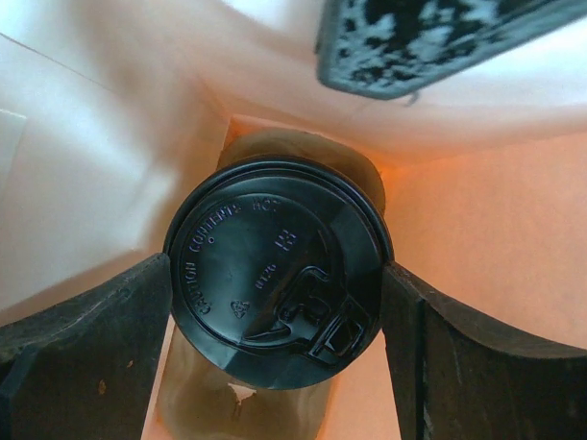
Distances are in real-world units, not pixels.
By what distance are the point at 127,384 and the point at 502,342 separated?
0.299 ft

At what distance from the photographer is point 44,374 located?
0.073 metres

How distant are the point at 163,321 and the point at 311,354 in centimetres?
5.2

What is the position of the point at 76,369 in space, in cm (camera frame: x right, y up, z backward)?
(-4.5, -3.1, -8.4)

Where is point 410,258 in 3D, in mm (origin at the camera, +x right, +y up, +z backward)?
(54, -18, -190)

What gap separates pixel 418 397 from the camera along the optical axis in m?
0.099

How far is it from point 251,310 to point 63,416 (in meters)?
0.073

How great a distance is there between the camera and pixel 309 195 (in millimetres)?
140

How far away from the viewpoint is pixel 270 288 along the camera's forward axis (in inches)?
5.71

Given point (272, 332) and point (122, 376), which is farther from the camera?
point (272, 332)

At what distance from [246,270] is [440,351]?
0.077 metres

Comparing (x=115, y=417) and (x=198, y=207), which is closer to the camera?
(x=115, y=417)

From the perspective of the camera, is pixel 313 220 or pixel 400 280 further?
pixel 313 220

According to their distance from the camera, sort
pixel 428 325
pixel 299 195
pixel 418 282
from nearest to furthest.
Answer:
pixel 428 325, pixel 418 282, pixel 299 195

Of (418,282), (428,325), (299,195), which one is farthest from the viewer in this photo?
(299,195)

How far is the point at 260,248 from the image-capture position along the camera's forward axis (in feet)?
0.473

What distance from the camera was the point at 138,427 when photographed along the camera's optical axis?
0.380ft

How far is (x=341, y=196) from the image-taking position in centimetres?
13.9

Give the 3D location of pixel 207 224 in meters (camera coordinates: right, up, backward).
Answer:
(-0.030, -0.001, -0.145)

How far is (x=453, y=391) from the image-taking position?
7.7 cm

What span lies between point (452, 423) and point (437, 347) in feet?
0.047

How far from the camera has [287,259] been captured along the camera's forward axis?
14.4 centimetres

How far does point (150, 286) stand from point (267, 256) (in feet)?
0.131
